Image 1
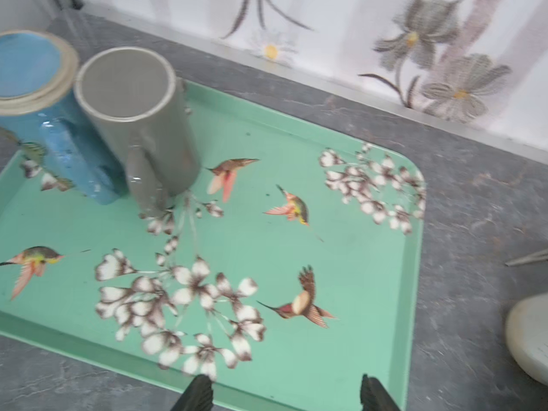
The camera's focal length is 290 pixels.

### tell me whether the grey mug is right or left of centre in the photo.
left

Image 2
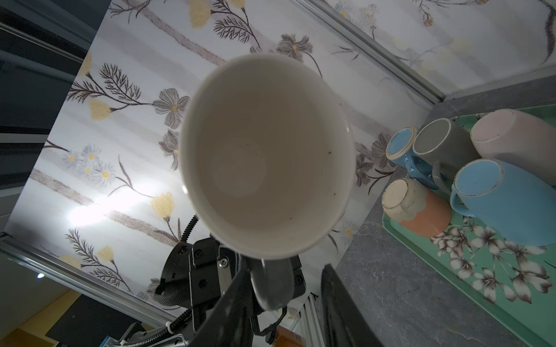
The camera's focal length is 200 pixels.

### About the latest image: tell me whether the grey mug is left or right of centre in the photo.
right

